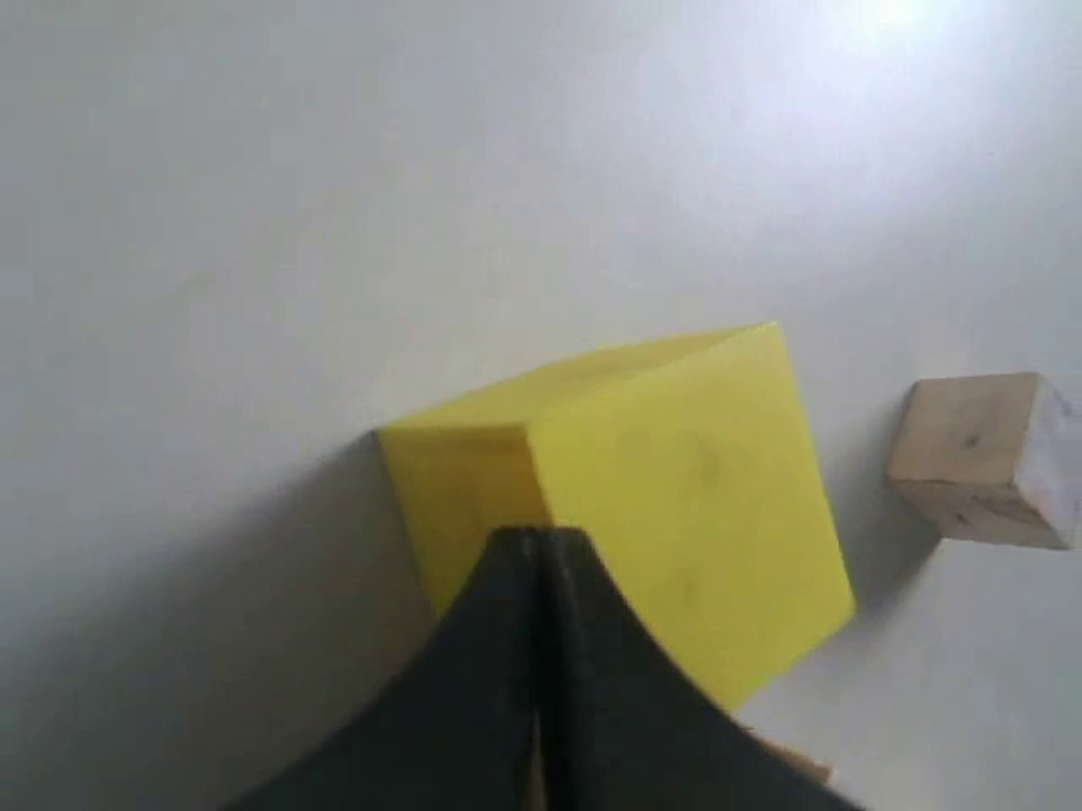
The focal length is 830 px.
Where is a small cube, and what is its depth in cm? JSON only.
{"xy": [986, 448], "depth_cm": 24.7}
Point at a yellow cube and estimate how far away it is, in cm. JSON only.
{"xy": [666, 446], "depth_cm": 13.9}
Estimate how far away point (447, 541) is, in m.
0.160
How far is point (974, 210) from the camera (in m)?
0.310
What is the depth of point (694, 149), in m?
0.233
